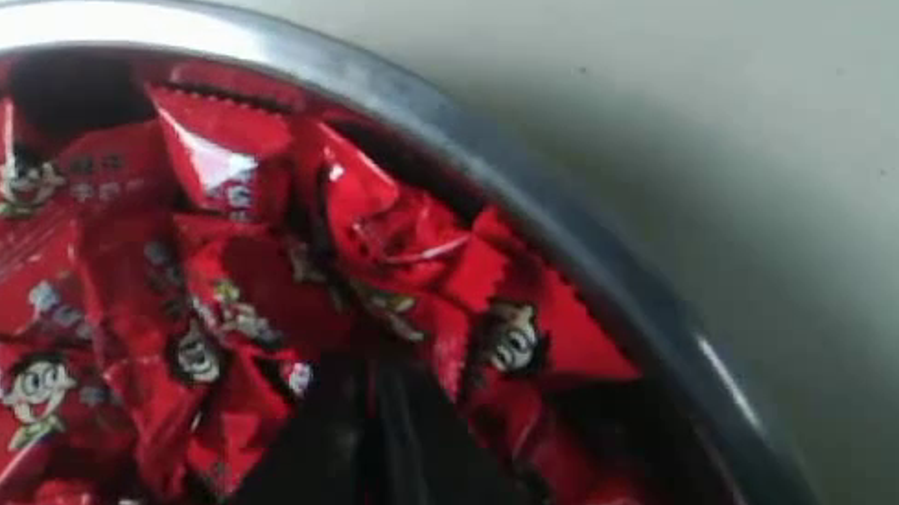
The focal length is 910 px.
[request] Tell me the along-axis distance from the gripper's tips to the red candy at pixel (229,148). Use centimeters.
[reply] 3.9 centimeters.
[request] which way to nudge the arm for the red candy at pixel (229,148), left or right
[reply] Confirmed: left.
